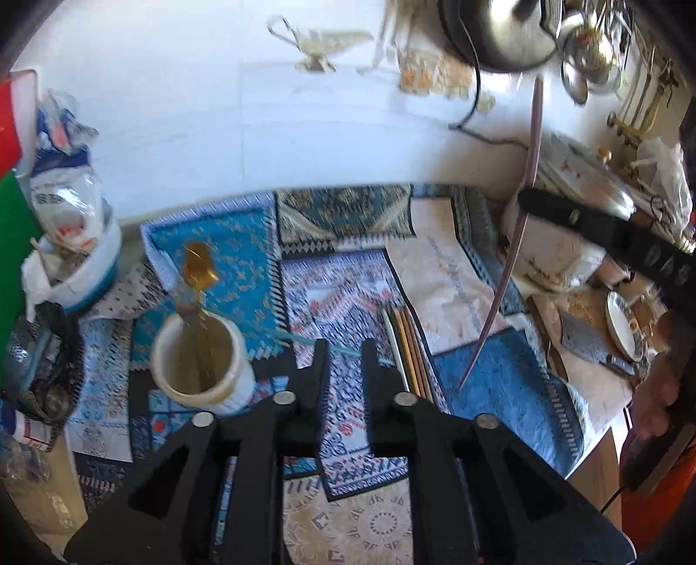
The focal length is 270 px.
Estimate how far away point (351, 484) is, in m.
0.223
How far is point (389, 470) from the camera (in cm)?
23.7
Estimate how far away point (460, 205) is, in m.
0.485
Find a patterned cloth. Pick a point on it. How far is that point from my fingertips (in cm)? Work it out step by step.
Where the fingertips would meet: pixel (348, 349), depth ≈ 13.1 cm
Patterned cloth: pixel (317, 220), depth ≈ 44.8 cm
Forward = object depth - fingertip depth = 44.8 - 13.1 = 31.7 cm
Right of the fingertips ≈ -5.3 cm
Down from the fingertips ≈ -13.6 cm
Total distance = √(forward² + right² + down²) = √(31.7² + (-5.3)² + (-13.6)²) = 34.9 cm
